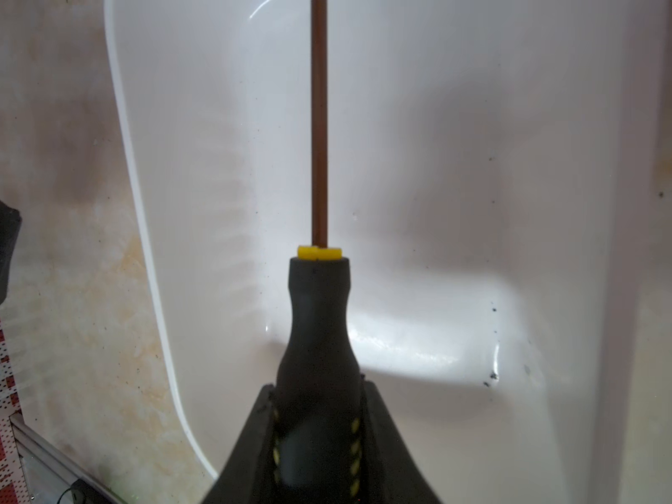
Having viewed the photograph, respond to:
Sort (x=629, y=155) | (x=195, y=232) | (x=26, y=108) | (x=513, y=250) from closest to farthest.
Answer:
(x=629, y=155), (x=513, y=250), (x=195, y=232), (x=26, y=108)

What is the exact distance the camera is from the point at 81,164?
0.791ft

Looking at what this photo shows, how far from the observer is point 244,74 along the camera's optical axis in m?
0.15

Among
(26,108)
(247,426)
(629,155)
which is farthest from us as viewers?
(26,108)

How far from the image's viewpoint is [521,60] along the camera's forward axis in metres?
0.10

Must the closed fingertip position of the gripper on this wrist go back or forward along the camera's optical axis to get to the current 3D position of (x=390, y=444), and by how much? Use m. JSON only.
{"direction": "back", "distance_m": 0.033}

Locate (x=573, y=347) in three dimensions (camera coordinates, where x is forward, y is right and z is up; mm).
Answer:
(117, 90, -34)

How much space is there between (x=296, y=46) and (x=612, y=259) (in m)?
0.15

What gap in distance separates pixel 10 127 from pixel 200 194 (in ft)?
1.12

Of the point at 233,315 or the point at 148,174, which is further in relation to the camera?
the point at 233,315

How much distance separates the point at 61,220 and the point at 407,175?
35.4 centimetres

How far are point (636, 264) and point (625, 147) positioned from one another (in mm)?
37

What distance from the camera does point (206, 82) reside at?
0.14 meters

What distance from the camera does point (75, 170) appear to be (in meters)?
0.25

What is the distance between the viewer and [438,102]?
120mm

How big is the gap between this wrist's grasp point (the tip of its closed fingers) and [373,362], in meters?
0.07

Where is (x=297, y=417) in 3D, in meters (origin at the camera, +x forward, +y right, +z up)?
(0.071, -0.010, -0.038)

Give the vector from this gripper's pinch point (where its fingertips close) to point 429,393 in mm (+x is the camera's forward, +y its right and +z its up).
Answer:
(54, 55, -18)

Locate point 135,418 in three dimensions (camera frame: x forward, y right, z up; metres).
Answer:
(0.292, -0.217, -0.169)

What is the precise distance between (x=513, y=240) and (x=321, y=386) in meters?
0.09

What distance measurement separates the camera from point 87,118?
8.83 inches

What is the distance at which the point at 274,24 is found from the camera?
138 mm

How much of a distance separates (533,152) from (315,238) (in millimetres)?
87

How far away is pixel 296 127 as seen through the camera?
145 millimetres

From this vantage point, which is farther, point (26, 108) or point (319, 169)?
point (26, 108)

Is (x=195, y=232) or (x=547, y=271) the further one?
(x=195, y=232)

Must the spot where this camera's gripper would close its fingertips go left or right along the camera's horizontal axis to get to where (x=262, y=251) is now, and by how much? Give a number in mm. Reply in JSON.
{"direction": "left", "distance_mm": 36}
